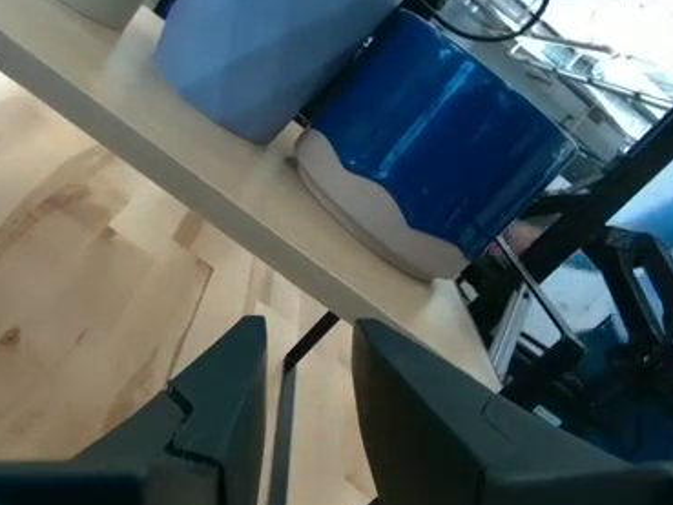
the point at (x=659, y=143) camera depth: 0.74 m
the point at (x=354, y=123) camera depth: 0.30 m
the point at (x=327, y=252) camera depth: 0.26 m
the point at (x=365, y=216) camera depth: 0.30 m
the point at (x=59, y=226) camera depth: 0.44 m
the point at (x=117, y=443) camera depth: 0.06 m
